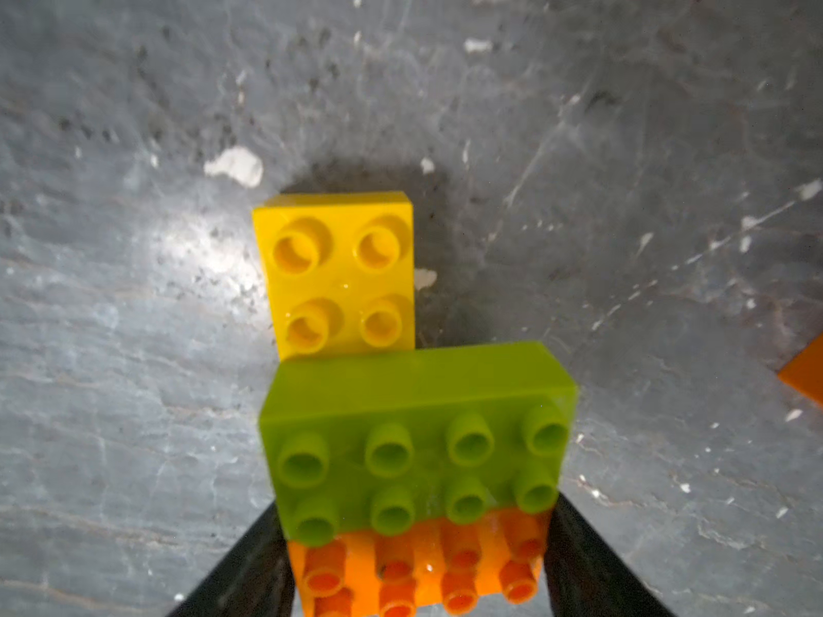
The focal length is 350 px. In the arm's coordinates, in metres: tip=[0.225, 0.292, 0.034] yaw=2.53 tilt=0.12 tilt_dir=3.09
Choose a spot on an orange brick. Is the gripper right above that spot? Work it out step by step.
Orange brick: at (421, 571)
Spot straight below the gripper: (430, 506)
Gap right in the picture ≈ -0.004 m
Gap up in the picture ≈ -0.009 m
Picture right, in the arm's axes = (cos(yaw), sin(yaw)) = (cos(2.53), sin(2.53)) = (-0.819, 0.574)
Picture up, in the arm's axes = (-sin(yaw), cos(yaw)) = (-0.574, -0.819)
Move = gap right * picture right + gap up * picture up = -0.004 * (-0.819, 0.574) + (-0.009) * (-0.574, -0.819) = (0.008, 0.005) m
New position = tip + move = (0.225, 0.292) + (0.008, 0.005) = (0.233, 0.297) m
Distance to move = sqrt(0.008^2 + 0.005^2) = 0.009 m
Lined up (within 0.02 m)? 0.009 < 0.02, so yes
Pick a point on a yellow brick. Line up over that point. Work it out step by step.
Yellow brick: at (340, 272)
Spot straight below the gripper: (430, 506)
Gap right in the picture ≈ -0.019 m
Gap up in the picture ≈ 0.061 m
Picture right, in the arm's axes = (cos(yaw), sin(yaw)) = (cos(2.53), sin(2.53)) = (-0.819, 0.574)
Picture up, in the arm's axes = (-sin(yaw), cos(yaw)) = (-0.574, -0.819)
Move = gap right * picture right + gap up * picture up = -0.019 * (-0.819, 0.574) + 0.061 * (-0.574, -0.819) = (-0.019, -0.061) m
New position = tip + move = (0.225, 0.292) + (-0.019, -0.061) = (0.206, 0.231) m
Distance to move = sqrt((-0.019)^2 + (-0.061)^2) = 0.064 m
Already lined up (within 0.02 m)? 0.064 >= 0.02, so no
